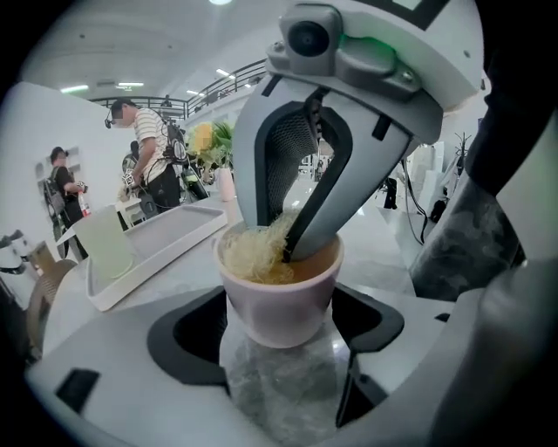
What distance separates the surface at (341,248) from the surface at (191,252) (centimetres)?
approx. 23.7 cm

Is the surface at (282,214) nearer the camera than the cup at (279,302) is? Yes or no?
no

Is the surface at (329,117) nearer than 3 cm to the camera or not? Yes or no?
no

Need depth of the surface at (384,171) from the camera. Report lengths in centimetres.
approx. 6.0 cm

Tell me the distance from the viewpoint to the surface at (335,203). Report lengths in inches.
approx. 3.0 in

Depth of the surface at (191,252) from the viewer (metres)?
approx. 0.201 m

